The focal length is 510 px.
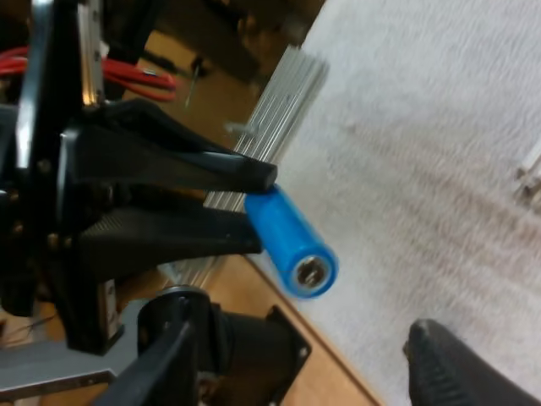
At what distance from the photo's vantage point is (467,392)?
0.077m

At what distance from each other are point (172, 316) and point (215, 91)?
1.916 metres

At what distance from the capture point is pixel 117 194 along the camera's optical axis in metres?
0.218

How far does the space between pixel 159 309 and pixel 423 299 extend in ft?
0.789

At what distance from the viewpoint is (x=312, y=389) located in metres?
0.517

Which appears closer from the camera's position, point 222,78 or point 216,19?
point 216,19

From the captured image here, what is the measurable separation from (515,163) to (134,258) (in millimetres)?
336

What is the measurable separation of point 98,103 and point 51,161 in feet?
0.097

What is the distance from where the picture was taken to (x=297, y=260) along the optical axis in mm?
156

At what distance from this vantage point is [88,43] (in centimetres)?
20.1

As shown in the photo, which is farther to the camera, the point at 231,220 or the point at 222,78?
the point at 222,78

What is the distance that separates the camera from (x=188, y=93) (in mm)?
2454

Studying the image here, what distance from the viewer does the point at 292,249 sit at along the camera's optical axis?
15.9 centimetres

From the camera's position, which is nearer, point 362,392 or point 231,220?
point 231,220

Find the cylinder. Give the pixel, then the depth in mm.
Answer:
(292, 241), 163 mm

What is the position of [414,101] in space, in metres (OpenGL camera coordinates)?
(0.139, 0.111, -0.521)

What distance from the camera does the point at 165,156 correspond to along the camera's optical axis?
0.197m

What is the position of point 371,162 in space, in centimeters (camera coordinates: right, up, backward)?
(9.9, 5.1, -54.0)
